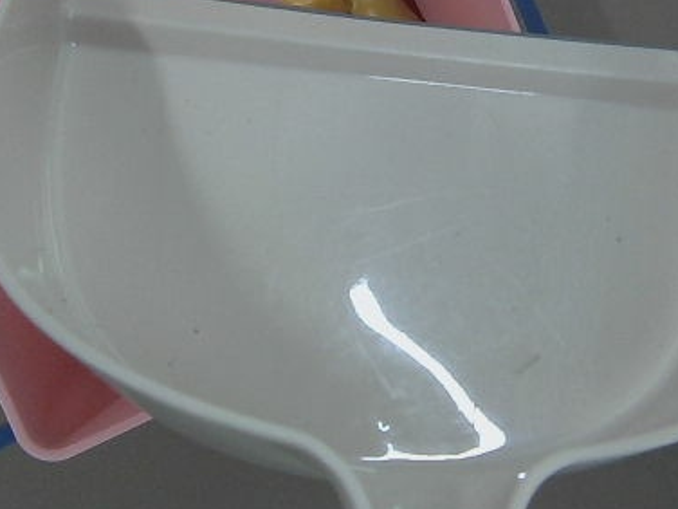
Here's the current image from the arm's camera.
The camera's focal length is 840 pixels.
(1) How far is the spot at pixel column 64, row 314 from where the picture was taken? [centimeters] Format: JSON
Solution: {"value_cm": 19.6}
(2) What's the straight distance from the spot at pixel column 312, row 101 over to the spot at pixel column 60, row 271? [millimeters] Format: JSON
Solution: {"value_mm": 84}
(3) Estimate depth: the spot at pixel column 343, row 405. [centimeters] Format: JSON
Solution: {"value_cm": 20.8}
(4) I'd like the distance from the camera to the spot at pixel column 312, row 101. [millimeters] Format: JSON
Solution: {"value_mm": 241}
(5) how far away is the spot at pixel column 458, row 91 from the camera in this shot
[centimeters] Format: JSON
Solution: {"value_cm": 24.8}
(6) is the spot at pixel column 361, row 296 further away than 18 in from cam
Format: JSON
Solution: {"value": false}
